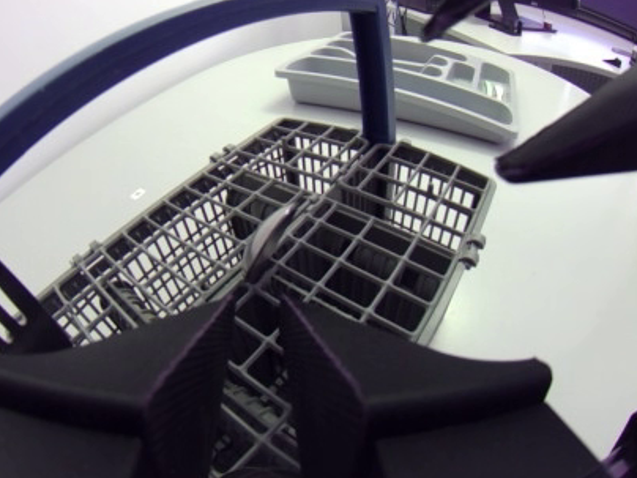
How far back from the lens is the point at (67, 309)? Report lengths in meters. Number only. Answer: 0.129
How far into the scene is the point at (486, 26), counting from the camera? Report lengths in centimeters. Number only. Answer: 101.3
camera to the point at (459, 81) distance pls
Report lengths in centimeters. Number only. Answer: 54.9
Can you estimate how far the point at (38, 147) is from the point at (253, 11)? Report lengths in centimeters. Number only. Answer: 60.0
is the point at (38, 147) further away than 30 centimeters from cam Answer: yes
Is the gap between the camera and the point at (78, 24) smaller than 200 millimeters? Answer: no
